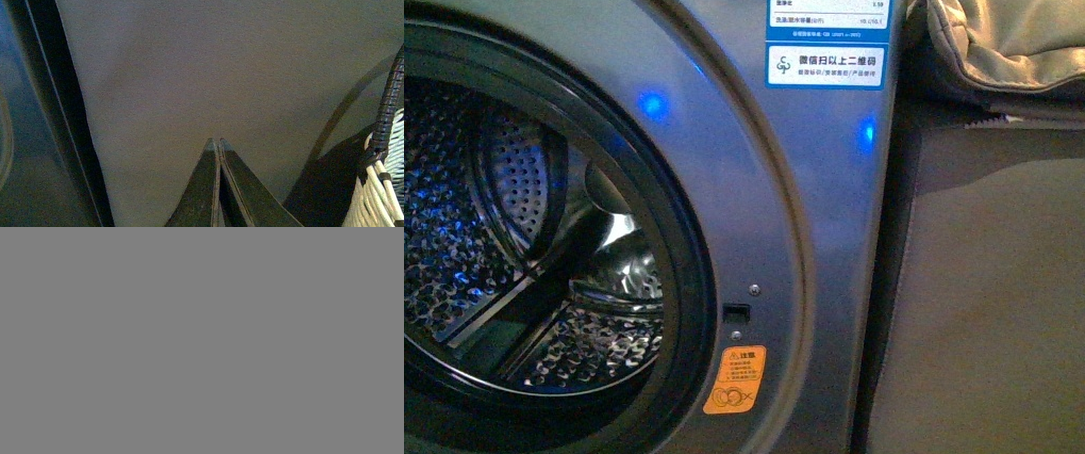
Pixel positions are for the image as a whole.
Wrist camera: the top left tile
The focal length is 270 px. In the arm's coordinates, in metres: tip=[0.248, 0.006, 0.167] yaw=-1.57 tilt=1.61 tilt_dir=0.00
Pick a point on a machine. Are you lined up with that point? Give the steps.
Machine: at (11, 122)
Spot straight below the gripper: (208, 145)
Gap right in the image ≈ -0.209 m
Gap up in the image ≈ 0.167 m
Image right, in the arm's axes = (cos(yaw), sin(yaw)) = (cos(-1.57), sin(-1.57)) = (0.001, -1.000)
Image up, in the arm's axes = (-sin(yaw), cos(yaw)) = (1.000, 0.001)
Move = gap right × image right + gap up × image up = -0.209 × (0.001, -1.000) + 0.167 × (1.000, 0.001) = (0.167, 0.209) m
Goal = tip + move = (0.248, 0.006) + (0.167, 0.209) = (0.415, 0.215) m
Length of the move = √(0.167² + 0.209²) = 0.268 m
Lined up (within 0.02 m)? 0.268 ≥ 0.02, so no
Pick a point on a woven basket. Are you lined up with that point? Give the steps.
Woven basket: at (383, 190)
Spot straight below the gripper: (208, 145)
Gap right in the image ≈ 0.122 m
Gap up in the image ≈ 0.048 m (measured in the arm's xy plane; from this camera angle, the point appears below the landing spot)
Image right, in the arm's axes = (cos(yaw), sin(yaw)) = (cos(-1.57), sin(-1.57)) = (0.001, -1.000)
Image up, in the arm's axes = (-sin(yaw), cos(yaw)) = (1.000, 0.001)
Move = gap right × image right + gap up × image up = 0.122 × (0.001, -1.000) + 0.048 × (1.000, 0.001) = (0.048, -0.122) m
Goal = tip + move = (0.248, 0.006) + (0.048, -0.122) = (0.296, -0.116) m
Length of the move = √(0.048² + (-0.122)²) = 0.131 m
Lined up (within 0.02 m)? 0.131 ≥ 0.02, so no
